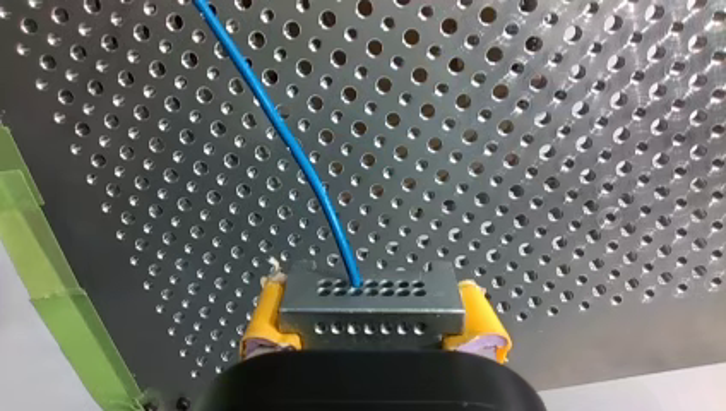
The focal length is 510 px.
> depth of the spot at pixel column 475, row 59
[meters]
Approx. 0.275 meters.
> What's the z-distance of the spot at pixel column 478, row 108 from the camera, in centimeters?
Approx. 28.6 centimeters.
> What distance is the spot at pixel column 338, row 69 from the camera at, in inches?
Approx. 11.1 inches.
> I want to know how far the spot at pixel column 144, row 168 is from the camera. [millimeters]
Approx. 317 millimeters.
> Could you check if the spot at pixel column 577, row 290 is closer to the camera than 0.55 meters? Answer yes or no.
Yes.
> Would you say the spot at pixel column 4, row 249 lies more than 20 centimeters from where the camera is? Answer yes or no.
Yes.
